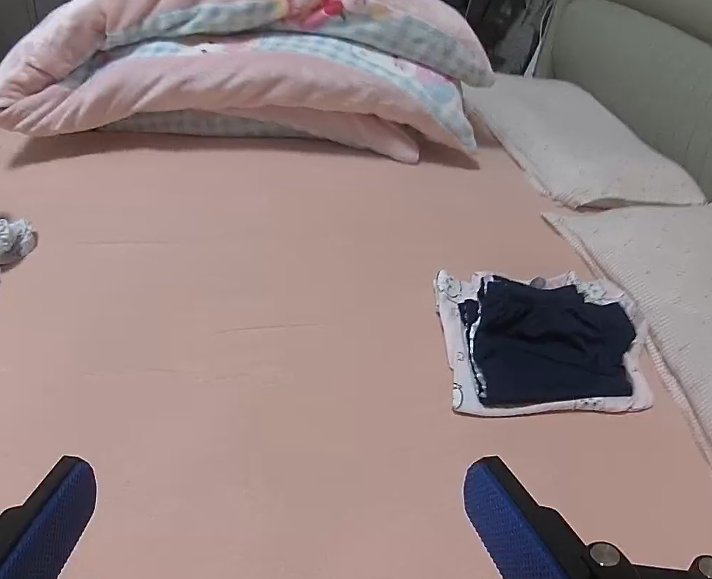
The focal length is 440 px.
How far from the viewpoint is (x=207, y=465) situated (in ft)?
1.013

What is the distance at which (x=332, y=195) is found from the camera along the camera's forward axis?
606 mm

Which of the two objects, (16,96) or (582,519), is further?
(16,96)

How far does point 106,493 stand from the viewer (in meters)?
0.275

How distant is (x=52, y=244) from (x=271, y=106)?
1.264 feet

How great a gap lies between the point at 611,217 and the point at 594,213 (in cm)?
4.9

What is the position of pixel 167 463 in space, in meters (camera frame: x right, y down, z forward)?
(-0.144, 0.135, 0.304)

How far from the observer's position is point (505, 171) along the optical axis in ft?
2.393

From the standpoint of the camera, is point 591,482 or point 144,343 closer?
point 591,482

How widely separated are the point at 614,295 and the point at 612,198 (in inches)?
9.90

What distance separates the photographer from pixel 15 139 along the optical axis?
74.2 cm

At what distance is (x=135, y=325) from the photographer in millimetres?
402

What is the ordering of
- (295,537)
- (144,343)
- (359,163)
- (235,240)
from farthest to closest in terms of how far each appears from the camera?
(359,163), (235,240), (144,343), (295,537)

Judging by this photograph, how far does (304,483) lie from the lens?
1.016 ft

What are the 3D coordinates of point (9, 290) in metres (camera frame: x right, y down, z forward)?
(-0.415, -0.008, 0.418)

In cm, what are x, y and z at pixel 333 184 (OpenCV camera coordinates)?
(-3.0, -15.1, 62.6)

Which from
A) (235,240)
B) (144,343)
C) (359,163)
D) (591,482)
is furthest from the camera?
(359,163)

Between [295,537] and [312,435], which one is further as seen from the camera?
[312,435]

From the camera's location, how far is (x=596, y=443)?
0.356 m

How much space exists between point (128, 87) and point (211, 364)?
0.497 metres

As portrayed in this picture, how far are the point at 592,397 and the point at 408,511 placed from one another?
218 millimetres

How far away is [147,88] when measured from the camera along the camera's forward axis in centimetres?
58.7

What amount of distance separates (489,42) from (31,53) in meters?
1.888
